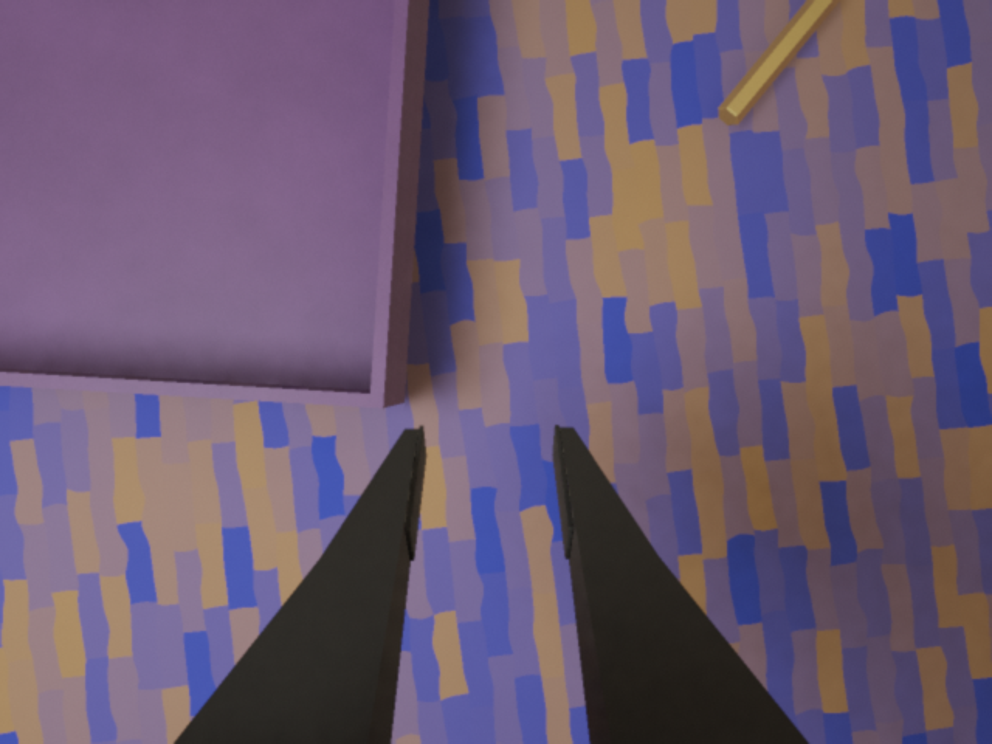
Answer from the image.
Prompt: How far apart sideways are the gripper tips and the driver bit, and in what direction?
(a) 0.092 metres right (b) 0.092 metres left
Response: (a)

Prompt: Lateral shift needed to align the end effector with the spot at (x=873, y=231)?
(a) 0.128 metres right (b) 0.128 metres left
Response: (a)

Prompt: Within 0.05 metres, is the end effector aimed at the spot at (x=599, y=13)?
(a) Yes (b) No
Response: (b)

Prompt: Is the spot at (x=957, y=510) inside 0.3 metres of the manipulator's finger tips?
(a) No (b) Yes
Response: (b)

